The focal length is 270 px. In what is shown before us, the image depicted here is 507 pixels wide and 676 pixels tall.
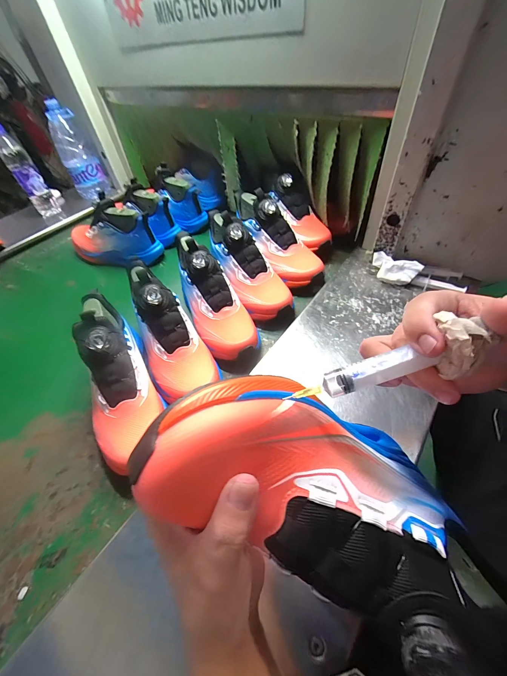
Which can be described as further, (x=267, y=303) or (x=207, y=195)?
(x=207, y=195)

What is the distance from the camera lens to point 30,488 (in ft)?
1.177

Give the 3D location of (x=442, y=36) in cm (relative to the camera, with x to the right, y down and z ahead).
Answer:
(23.1, -36.9, 32.7)

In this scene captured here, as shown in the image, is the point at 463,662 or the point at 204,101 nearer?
the point at 463,662

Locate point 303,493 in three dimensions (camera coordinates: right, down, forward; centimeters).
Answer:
(2.8, 8.9, 15.3)

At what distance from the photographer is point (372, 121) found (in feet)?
1.508

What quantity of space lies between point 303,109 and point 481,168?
32.2 cm

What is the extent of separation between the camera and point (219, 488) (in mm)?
145

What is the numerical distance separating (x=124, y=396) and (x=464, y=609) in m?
0.364

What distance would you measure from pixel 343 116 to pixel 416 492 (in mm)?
576

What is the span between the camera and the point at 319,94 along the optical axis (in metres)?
0.466

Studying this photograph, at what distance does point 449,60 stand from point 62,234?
962 millimetres

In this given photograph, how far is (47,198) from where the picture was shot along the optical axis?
2.729ft

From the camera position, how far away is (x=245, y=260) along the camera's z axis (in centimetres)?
50.7

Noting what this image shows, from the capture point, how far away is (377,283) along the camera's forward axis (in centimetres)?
51.7

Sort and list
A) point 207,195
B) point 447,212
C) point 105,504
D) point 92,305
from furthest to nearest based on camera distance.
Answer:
1. point 207,195
2. point 447,212
3. point 92,305
4. point 105,504

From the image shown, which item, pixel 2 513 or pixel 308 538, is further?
pixel 2 513

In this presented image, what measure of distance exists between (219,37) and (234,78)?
7.6 cm

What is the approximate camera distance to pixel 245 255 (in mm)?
507

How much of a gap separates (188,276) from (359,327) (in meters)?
0.305

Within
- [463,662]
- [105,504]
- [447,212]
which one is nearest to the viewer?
[463,662]

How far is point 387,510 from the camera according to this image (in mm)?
161

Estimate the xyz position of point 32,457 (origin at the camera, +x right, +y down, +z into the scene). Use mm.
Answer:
(-319, 173, 385)
